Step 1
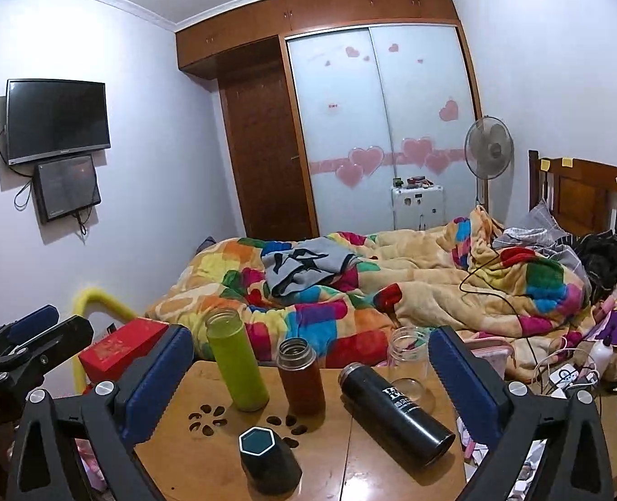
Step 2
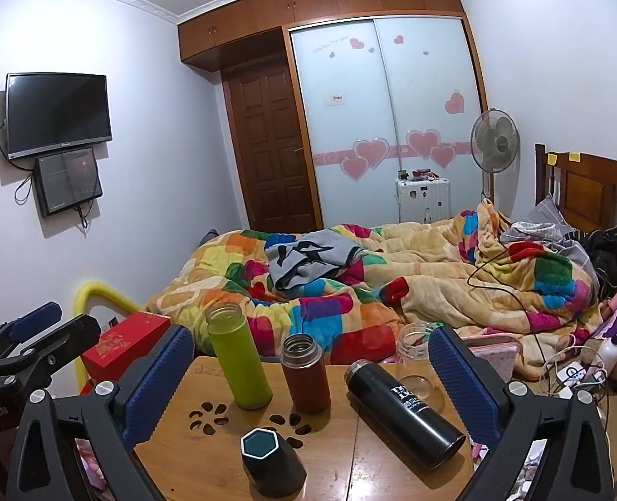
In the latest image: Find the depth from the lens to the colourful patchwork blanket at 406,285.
2.4 feet.

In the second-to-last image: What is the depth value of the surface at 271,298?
3.3 feet.

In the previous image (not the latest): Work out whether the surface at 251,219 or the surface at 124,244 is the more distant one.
The surface at 251,219.

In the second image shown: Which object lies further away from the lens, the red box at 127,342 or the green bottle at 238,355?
The red box.

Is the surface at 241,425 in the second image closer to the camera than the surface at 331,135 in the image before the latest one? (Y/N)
Y.

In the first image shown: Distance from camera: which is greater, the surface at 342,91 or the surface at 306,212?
The surface at 306,212.

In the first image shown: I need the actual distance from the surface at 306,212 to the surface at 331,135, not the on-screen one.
3.4 feet.

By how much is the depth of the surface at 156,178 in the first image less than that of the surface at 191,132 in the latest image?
1.4 feet.

